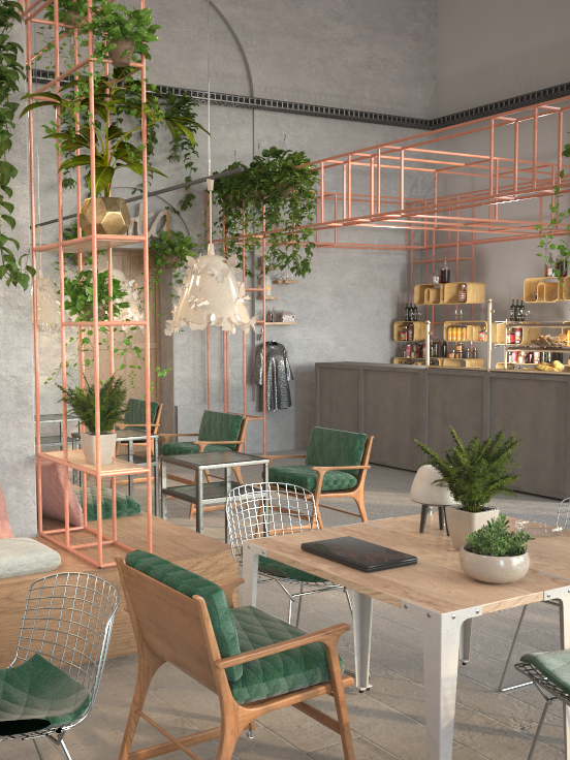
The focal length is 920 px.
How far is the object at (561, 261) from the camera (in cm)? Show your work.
Edge pixels: (564, 244), (560, 278)
Physical span ≈ 41.7 cm
Span in the image = √((564 − 560)² + (278 − 244)²) = 34 px
Depth = focal length × physical span / span in the image = 920 × 41.7 / 34 = 1128.4 cm
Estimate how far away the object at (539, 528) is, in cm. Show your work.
Edge pixels: (514, 526), (562, 533)
Physical span ≈ 21.8 cm
Span in the image = √((562 − 514)² + (533 − 526)²) = 49 px
Depth = focal length × physical span / span in the image = 920 × 21.8 / 49 = 409.3 cm
